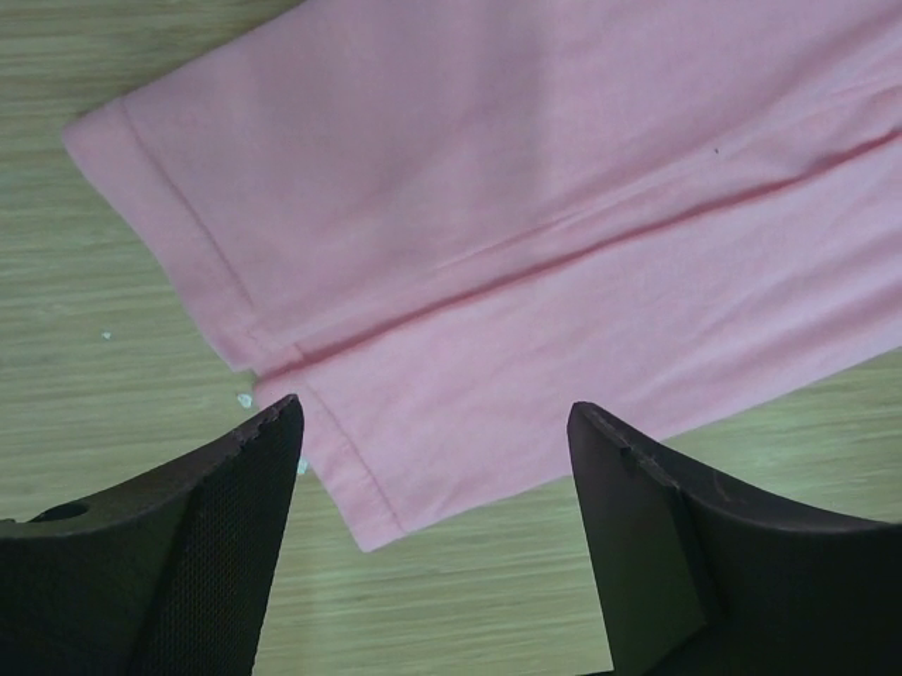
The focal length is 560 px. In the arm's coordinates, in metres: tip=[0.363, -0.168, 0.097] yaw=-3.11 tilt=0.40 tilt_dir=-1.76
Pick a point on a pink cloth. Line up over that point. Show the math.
Pink cloth: pixel (458, 218)
Spot straight below the gripper: (422, 288)
Gap right in the picture ≈ 0.015 m
Gap up in the picture ≈ 0.029 m
Picture right, in the arm's axes = (cos(yaw), sin(yaw)) = (cos(-3.11), sin(-3.11)) = (-1.000, -0.032)
Picture up, in the arm's axes = (-sin(yaw), cos(yaw)) = (0.032, -1.000)
Move = gap right × picture right + gap up × picture up = 0.015 × (-1.000, -0.032) + 0.029 × (0.032, -1.000) = (-0.014, -0.029) m
Target = tip + move = (0.363, -0.168) + (-0.014, -0.029) = (0.349, -0.197) m
Distance to move = √((-0.014)² + (-0.029)²) = 0.032 m
Already lined up (within 0.02 m)? 0.032 ≥ 0.02, so no
